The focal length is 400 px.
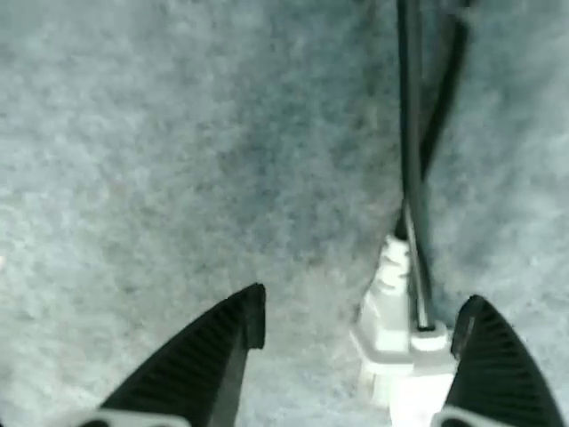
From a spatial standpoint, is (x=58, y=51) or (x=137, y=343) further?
(x=137, y=343)

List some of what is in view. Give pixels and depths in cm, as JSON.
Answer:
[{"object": "white two-prong plug", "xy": [391, 342], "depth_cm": 12.9}]

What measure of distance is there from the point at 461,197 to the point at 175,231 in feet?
0.279

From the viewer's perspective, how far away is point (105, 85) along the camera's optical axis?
10.3 centimetres

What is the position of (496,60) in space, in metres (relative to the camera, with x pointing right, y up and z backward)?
(0.049, 0.037, -0.097)

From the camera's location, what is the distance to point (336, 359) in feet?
0.478

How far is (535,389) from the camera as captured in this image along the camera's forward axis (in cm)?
7.9

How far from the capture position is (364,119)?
105mm

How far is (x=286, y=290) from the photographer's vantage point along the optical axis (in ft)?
0.433

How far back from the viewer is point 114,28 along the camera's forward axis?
0.316 feet

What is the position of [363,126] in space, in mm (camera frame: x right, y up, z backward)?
(18, 23, -106)

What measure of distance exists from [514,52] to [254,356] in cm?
12.3

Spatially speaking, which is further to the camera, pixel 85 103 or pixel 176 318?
pixel 176 318

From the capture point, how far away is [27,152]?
0.112 m

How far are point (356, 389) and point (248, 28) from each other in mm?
129

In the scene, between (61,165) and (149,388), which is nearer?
(149,388)

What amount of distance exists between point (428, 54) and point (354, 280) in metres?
0.069

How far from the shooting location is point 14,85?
10.3cm
